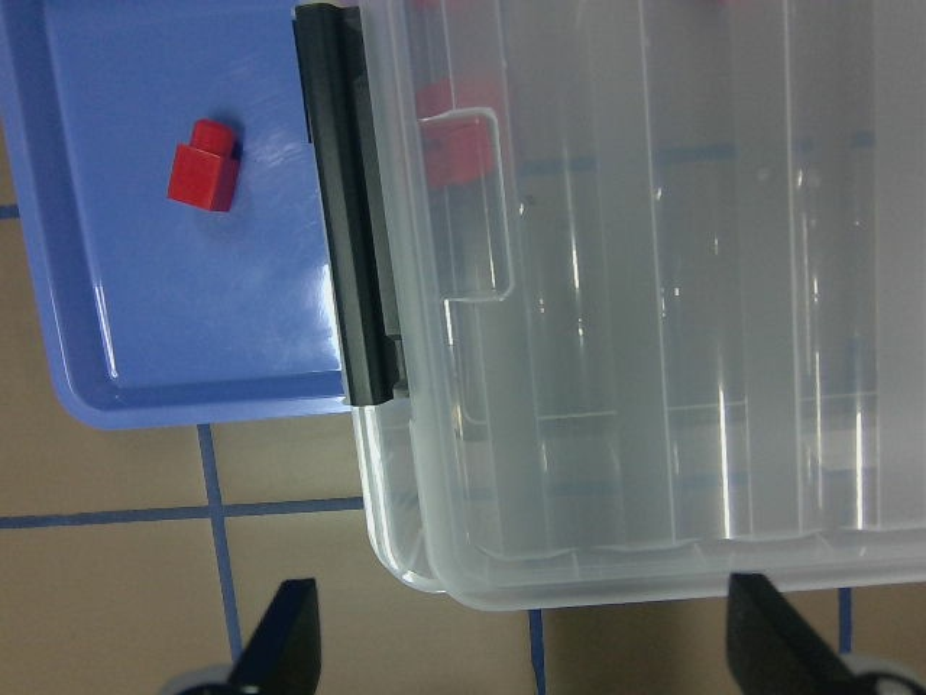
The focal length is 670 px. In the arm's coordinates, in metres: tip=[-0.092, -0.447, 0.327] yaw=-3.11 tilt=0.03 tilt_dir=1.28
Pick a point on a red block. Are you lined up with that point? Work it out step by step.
Red block: at (204, 177)
Going straight down, the gripper lands at: (492, 362)
Gap right in the image ≈ -0.187 m
Gap up in the image ≈ 0.133 m
Image right, in the arm's axes = (cos(yaw), sin(yaw)) = (cos(-3.11), sin(-3.11)) = (-1.000, -0.032)
Image up, in the arm's axes = (-sin(yaw), cos(yaw)) = (0.032, -1.000)
Move = gap right * image right + gap up * image up = -0.187 * (-1.000, -0.032) + 0.133 * (0.032, -1.000) = (0.191, -0.127) m
Goal = tip + move = (-0.092, -0.447) + (0.191, -0.127) = (0.099, -0.574) m
Length of the move = sqrt(0.191^2 + (-0.127)^2) = 0.229 m
Lined up (within 0.02 m)? 0.229 >= 0.02, so no
